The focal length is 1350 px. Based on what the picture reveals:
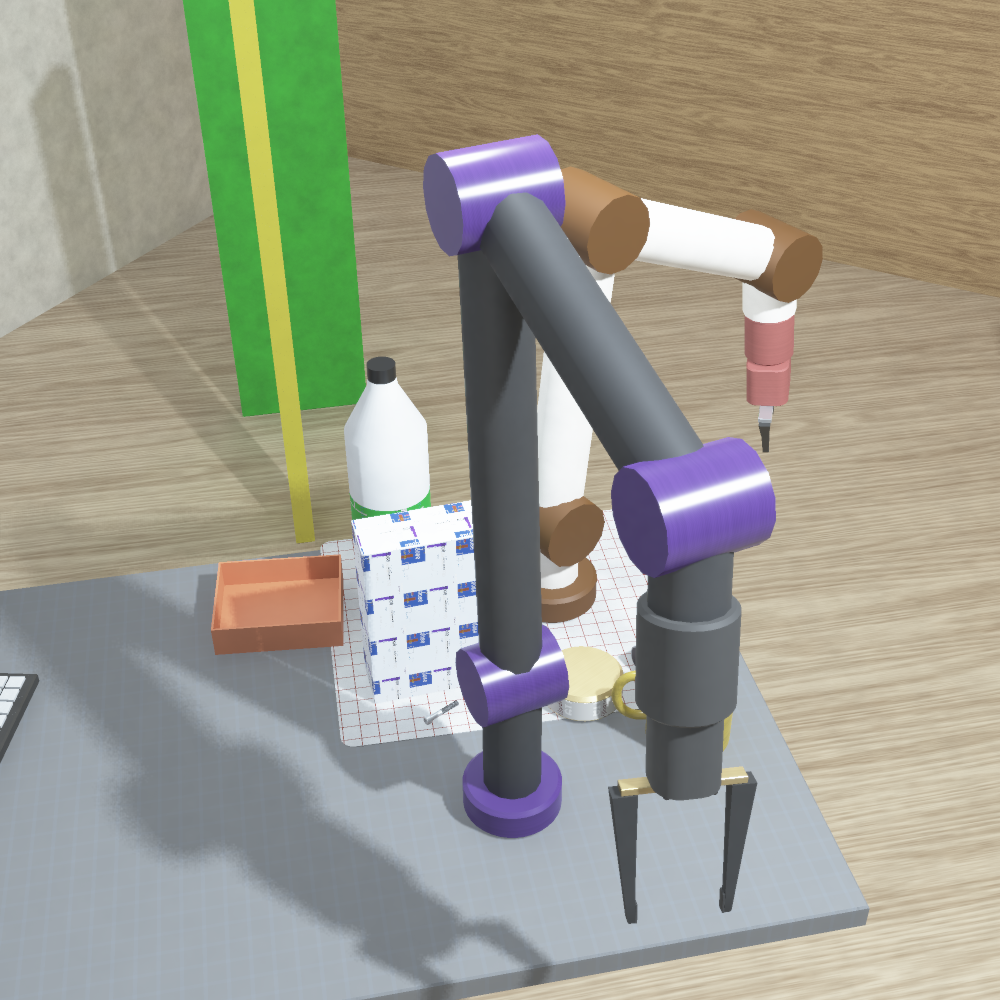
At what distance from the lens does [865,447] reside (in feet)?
11.11

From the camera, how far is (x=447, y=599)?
4.490ft

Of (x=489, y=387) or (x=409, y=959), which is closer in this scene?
(x=489, y=387)

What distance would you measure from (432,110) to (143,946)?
389.2cm

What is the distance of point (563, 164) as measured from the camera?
4.52 m

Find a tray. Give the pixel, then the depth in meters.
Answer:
(278, 604), 1.554 meters

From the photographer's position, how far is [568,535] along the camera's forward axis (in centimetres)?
146.2

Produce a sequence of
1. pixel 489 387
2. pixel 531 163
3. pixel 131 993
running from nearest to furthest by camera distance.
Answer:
pixel 531 163 → pixel 489 387 → pixel 131 993

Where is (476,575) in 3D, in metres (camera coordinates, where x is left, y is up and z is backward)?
(0.020, -0.064, -1.145)

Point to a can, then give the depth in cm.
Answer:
(588, 684), 139.7 cm

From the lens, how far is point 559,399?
4.558 ft

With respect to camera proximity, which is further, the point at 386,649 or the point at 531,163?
the point at 386,649

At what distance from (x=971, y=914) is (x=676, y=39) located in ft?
9.18

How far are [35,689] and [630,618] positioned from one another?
65.6 centimetres

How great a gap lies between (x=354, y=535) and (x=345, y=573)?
0.867 feet

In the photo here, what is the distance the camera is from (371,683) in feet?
4.69

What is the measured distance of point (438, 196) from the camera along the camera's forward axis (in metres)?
0.96

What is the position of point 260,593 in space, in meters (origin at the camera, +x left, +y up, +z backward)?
(0.279, -0.109, -1.570)

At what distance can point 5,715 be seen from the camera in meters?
1.40
